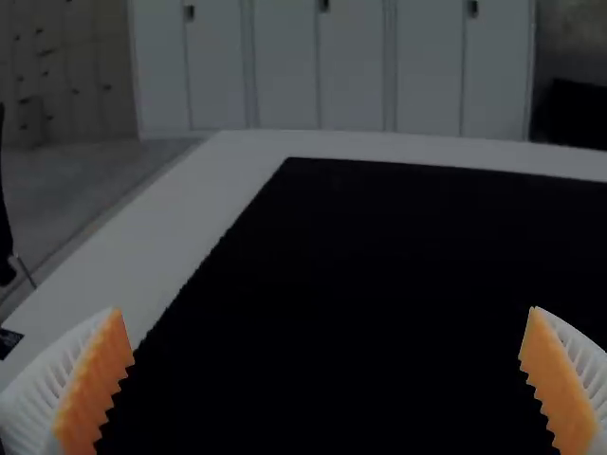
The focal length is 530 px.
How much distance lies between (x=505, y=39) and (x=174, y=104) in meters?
2.463

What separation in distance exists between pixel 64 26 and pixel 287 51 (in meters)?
2.083

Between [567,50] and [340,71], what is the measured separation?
175.7 cm

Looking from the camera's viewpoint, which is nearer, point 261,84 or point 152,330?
point 152,330

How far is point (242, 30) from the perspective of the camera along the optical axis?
3.363m

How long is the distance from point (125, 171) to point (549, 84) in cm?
325.1

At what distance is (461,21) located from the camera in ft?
10.013

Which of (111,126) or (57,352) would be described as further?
(111,126)

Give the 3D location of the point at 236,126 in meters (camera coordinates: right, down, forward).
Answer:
(-0.696, -0.813, 3.737)

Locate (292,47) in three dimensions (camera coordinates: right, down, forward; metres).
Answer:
(-0.262, -1.288, 3.355)

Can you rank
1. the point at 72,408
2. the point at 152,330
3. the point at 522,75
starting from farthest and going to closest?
the point at 522,75
the point at 152,330
the point at 72,408

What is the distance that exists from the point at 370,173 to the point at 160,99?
335.8cm

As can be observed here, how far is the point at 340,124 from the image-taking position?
140.48 inches

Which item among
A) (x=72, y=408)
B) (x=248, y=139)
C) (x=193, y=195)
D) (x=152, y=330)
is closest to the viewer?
(x=72, y=408)

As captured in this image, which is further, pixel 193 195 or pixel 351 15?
pixel 351 15

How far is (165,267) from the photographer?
1.896ft

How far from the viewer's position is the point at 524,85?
3.170m

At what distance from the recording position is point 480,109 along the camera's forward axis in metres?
3.323

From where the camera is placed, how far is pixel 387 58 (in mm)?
3279

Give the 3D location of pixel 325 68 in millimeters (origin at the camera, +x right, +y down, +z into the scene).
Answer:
(-36, -1139, 3392)

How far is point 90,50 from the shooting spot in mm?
3662

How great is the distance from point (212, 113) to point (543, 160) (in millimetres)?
3151

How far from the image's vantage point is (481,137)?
341.7cm
